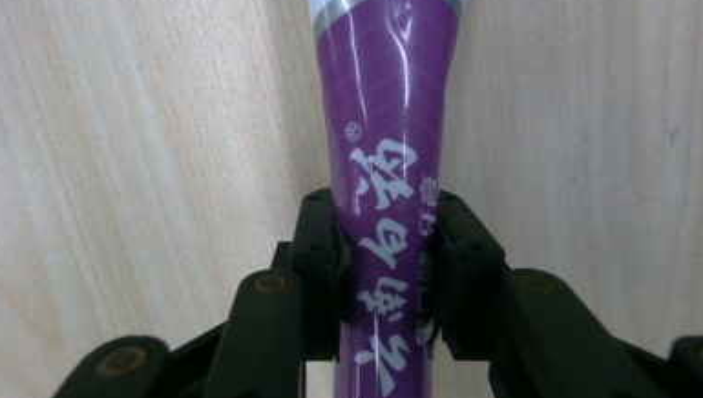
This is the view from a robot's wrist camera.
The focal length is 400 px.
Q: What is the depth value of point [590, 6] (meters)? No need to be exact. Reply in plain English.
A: The estimated depth of point [590, 6] from the camera is 0.10 m.
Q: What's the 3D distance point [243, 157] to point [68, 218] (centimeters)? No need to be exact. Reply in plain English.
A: distance from point [243, 157] to point [68, 218] is roughly 6 cm
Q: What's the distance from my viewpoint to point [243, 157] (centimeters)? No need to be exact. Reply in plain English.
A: The estimated depth of point [243, 157] from the camera is 11 cm.
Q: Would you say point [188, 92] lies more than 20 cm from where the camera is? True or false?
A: false
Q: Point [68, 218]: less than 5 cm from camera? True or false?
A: false
